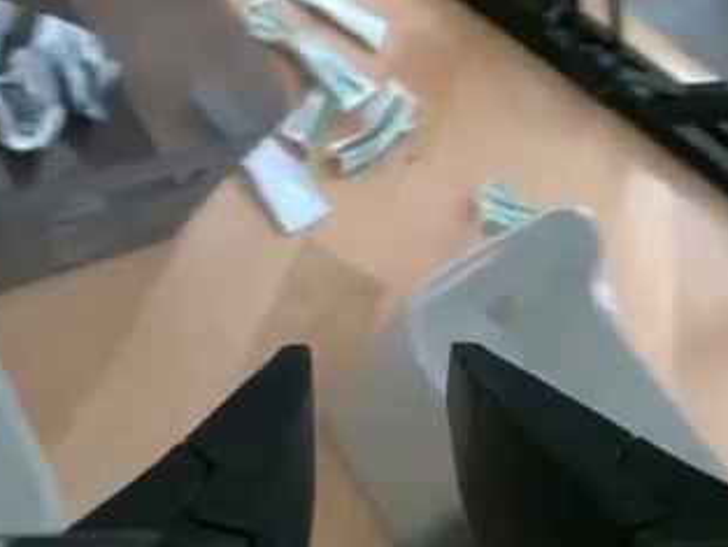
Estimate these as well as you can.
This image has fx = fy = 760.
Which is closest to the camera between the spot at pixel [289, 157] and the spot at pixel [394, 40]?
the spot at pixel [289, 157]

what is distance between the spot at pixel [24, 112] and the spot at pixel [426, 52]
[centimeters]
28.2 centimeters

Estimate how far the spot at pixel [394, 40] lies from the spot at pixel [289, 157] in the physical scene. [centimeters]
15.2 centimeters

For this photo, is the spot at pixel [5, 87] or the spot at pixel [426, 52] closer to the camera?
the spot at pixel [5, 87]

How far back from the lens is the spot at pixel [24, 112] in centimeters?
29.1 centimeters

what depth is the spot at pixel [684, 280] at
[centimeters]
51.6 centimeters

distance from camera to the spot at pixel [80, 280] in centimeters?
28.8 centimeters

